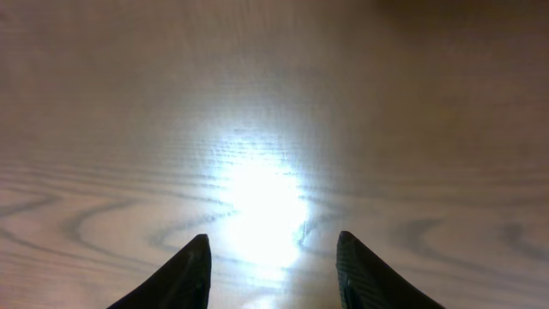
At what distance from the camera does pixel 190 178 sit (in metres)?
0.244

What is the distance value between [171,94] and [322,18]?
127 mm

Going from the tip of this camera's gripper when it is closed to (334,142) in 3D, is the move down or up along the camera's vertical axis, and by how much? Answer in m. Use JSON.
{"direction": "up", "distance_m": 0.043}

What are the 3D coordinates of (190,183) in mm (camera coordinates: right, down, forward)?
(-73, 26, 247)

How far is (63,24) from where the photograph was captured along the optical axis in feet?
0.693

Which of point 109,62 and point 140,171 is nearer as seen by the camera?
point 109,62

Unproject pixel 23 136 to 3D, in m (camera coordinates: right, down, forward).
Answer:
(-0.230, -0.015, 0.255)

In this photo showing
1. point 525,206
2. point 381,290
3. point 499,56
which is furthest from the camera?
point 525,206

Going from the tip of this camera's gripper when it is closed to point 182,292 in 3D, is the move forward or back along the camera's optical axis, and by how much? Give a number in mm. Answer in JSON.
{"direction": "back", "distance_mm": 24}

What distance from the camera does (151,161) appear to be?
244 millimetres

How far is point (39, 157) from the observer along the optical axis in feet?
0.855

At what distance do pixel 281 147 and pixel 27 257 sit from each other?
324mm

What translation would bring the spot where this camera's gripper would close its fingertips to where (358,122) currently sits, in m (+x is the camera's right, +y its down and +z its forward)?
(0.064, -0.058, 0.111)

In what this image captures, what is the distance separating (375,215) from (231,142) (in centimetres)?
13.3

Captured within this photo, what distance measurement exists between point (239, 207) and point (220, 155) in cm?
5.1

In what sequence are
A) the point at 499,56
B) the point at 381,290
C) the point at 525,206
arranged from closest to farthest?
the point at 381,290 < the point at 499,56 < the point at 525,206

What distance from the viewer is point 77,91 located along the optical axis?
230 mm

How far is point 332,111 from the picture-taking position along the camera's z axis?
0.206 metres

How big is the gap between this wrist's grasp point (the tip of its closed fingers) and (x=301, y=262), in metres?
0.180

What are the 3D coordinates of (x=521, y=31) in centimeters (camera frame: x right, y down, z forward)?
(15.5, -7.6, 17.1)

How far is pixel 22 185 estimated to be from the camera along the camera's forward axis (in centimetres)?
27.6

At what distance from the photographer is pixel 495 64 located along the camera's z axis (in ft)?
0.590

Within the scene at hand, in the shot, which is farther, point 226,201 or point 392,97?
point 226,201

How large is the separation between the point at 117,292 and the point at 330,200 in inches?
10.42

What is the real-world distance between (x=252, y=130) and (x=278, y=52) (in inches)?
2.43

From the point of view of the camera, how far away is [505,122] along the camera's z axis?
0.191 m

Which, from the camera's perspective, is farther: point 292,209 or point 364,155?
point 292,209
